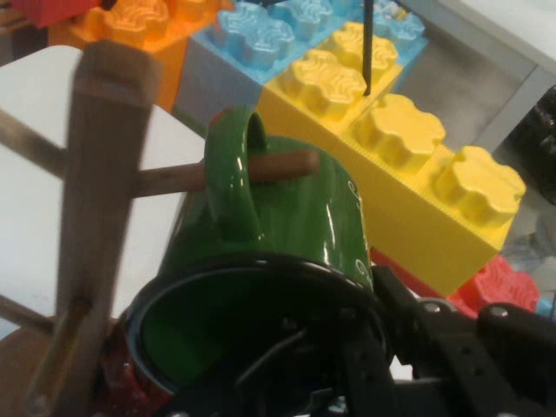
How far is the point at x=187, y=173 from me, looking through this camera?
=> 18.8 centimeters or so.
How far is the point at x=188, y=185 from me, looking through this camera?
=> 18.6 centimeters or so.
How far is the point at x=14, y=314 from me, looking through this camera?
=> 25.4 centimeters or so.
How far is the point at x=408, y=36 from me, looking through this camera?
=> 105.6 centimeters or so.
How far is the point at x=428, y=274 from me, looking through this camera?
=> 89.6 centimeters or so.
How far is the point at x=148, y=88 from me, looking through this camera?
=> 16.1 centimeters or so.
